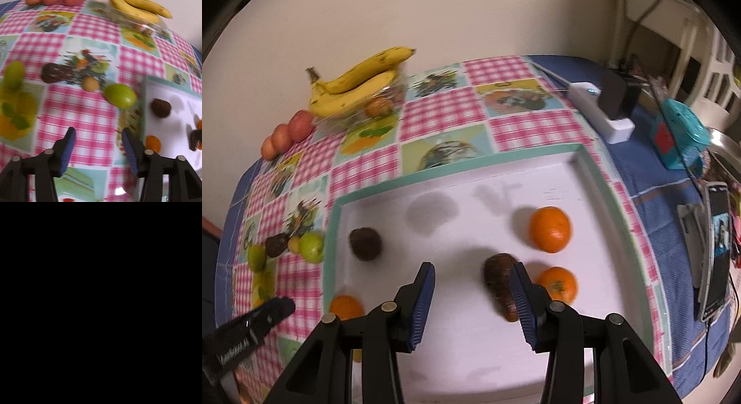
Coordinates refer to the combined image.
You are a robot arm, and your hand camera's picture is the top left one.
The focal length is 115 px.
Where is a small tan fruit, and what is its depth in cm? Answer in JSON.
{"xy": [90, 84], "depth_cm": 18.2}
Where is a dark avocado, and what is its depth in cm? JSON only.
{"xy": [54, 75], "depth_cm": 16.9}
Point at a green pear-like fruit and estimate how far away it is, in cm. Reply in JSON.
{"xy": [13, 75], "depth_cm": 14.8}
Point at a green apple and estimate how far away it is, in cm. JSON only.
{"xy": [120, 95], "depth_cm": 17.3}
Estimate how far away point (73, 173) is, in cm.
14.8
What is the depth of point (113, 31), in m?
0.260
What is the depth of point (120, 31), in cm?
26.8
